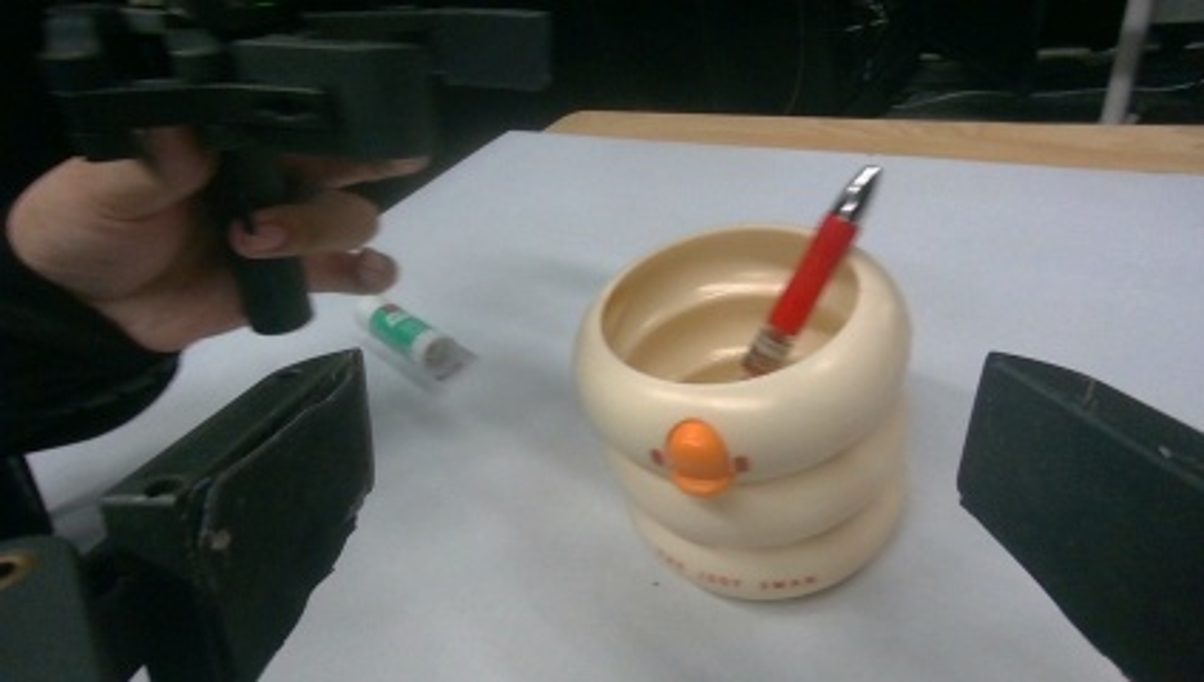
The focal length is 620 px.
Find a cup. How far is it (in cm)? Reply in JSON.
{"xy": [759, 461], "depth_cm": 15.8}
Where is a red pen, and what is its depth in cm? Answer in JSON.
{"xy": [768, 353], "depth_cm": 19.7}
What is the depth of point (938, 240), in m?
0.336
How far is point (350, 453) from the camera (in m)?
0.080
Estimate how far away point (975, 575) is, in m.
0.201
